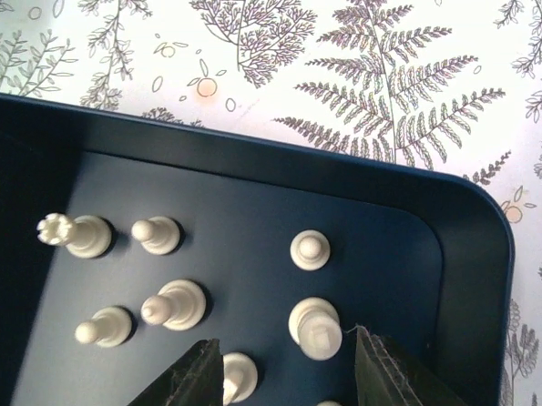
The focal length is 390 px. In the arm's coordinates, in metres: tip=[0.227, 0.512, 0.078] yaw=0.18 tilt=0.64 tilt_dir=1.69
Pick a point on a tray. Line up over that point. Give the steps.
Tray: at (11, 159)
Spot straight below the gripper: (294, 341)
Offset right in the image ~ -0.113 m
Offset up in the image ~ 0.069 m
Image right, in the arm's axes = (cos(yaw), sin(yaw)) = (cos(0.18), sin(0.18)) = (0.984, 0.179)
Image up, in the arm's axes = (-sin(yaw), cos(yaw)) = (-0.179, 0.984)
Move = offset right * image right + offset up * image up = -0.113 * (0.984, 0.179) + 0.069 * (-0.179, 0.984) = (-0.124, 0.048) m
Target = tip + move = (0.227, 0.512) + (-0.124, 0.048) = (0.103, 0.560) m
Length of the move = sqrt((-0.124)**2 + 0.048**2) = 0.133 m
Lined up before the move (within 0.02 m)? 0.133 >= 0.02, so no
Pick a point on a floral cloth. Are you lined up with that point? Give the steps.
Floral cloth: at (509, 95)
Spot straight below the gripper: (294, 341)
Offset right in the image ~ 0.097 m
Offset up in the image ~ 0.104 m
Image right, in the arm's axes = (cos(yaw), sin(yaw)) = (cos(0.18), sin(0.18)) = (0.984, 0.179)
Image up, in the arm's axes = (-sin(yaw), cos(yaw)) = (-0.179, 0.984)
Move = offset right * image right + offset up * image up = 0.097 * (0.984, 0.179) + 0.104 * (-0.179, 0.984) = (0.077, 0.120) m
Target = tip + move = (0.227, 0.512) + (0.077, 0.120) = (0.304, 0.632) m
Length of the move = sqrt(0.077**2 + 0.120**2) = 0.143 m
Lined up (within 0.02 m)? 0.143 >= 0.02, so no
